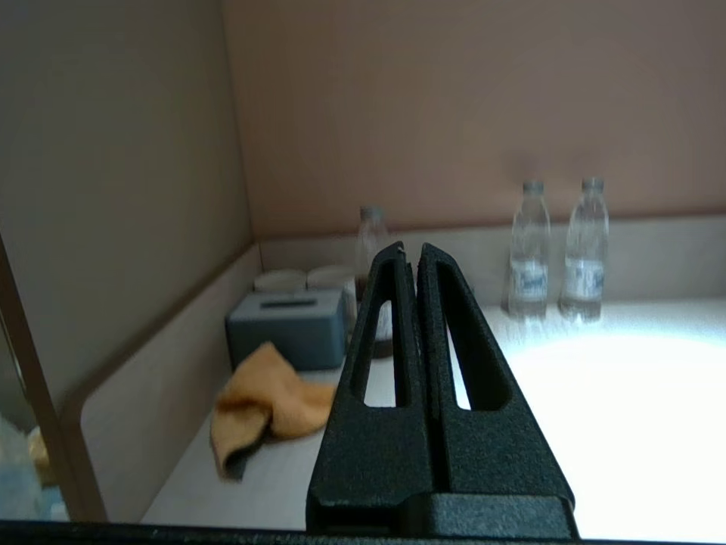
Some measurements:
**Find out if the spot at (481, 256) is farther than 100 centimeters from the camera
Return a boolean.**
False

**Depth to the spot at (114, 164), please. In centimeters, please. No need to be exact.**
Estimated at 48 centimeters.

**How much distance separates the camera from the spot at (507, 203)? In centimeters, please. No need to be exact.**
Approximately 85 centimeters.

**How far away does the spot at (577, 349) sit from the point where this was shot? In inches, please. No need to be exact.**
Around 29 inches.

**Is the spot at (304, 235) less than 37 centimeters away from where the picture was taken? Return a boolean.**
False

